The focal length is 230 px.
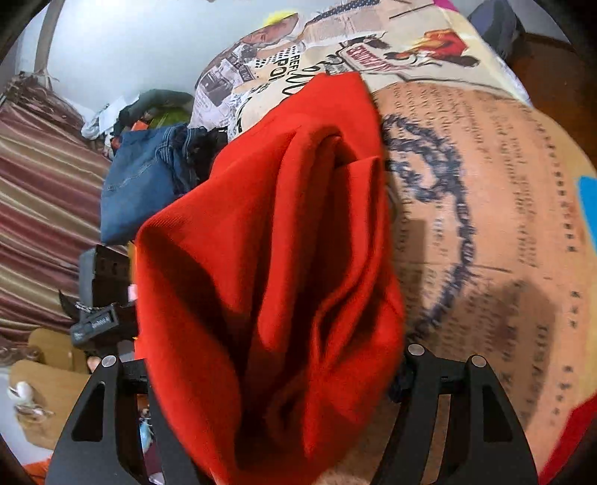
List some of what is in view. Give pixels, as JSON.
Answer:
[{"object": "striped curtain", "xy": [41, 209]}, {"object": "garment", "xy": [269, 243]}]

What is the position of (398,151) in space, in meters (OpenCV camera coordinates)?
(0.071, -0.063, 0.131)

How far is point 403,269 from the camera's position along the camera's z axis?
112mm

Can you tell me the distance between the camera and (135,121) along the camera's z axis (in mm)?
1134

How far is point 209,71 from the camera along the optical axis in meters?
0.508

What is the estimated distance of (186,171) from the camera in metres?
0.356

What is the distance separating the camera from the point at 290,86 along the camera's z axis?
0.833ft

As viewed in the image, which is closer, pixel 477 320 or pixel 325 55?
pixel 477 320

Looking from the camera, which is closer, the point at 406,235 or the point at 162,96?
the point at 406,235

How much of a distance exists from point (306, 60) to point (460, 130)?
421mm

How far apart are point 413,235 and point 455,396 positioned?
8.5 centimetres

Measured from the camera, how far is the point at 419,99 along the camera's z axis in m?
0.131

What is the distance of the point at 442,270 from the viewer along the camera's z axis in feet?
0.325

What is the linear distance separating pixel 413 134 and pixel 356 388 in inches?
5.93

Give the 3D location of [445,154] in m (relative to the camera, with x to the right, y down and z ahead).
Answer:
(0.096, -0.058, 0.111)

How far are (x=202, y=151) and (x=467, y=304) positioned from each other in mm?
471

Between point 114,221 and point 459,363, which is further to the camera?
point 114,221

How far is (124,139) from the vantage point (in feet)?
1.294
